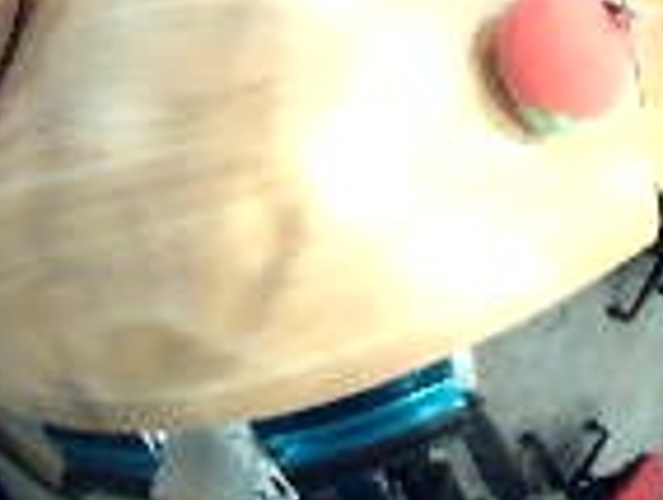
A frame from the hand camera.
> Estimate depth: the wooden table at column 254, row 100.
The camera is 25.8 centimetres from the wooden table at column 254, row 100.
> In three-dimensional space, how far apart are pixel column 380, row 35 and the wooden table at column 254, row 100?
Estimated: 10.8 centimetres.
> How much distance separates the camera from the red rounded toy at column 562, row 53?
Estimated at 17.5 centimetres.
